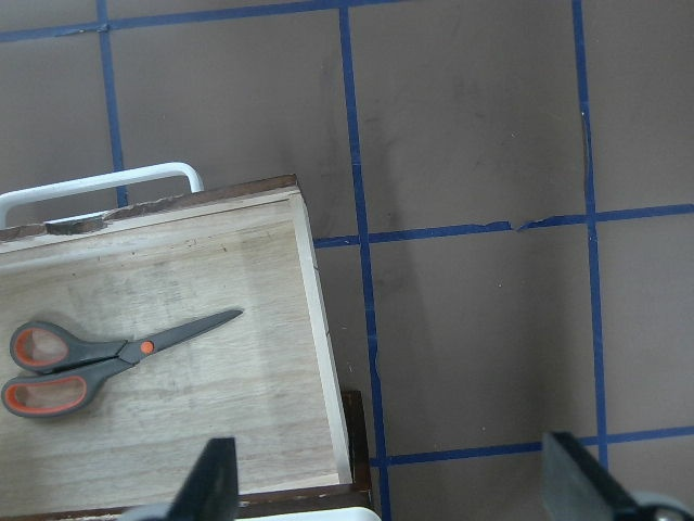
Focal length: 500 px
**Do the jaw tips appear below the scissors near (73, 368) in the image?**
Yes

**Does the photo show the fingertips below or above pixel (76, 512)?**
Above

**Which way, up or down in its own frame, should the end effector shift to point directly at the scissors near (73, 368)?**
Down

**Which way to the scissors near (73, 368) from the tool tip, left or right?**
Left

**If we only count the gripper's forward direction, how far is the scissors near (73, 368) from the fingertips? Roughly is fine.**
~10 in

